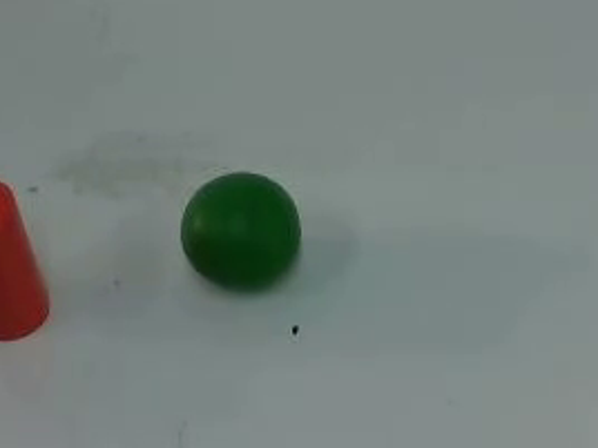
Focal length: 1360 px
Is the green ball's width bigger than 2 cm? Yes.
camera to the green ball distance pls Around 49.4 cm.
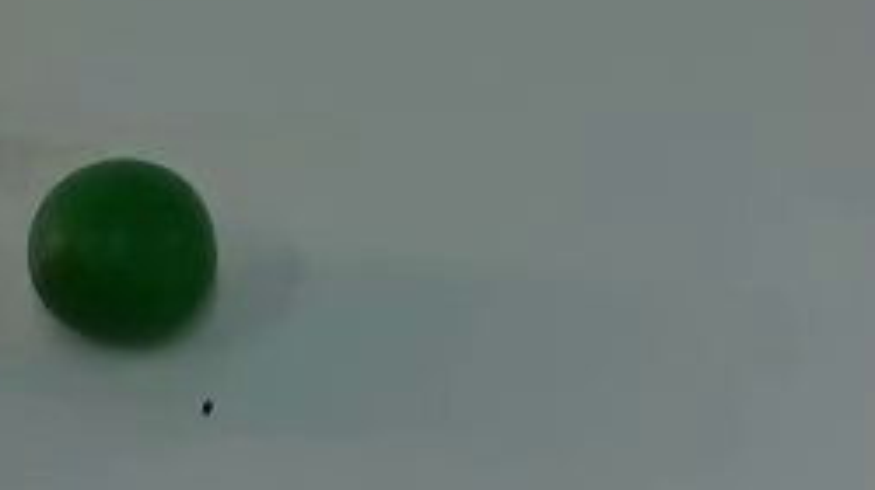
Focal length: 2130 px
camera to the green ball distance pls Around 49.1 cm.
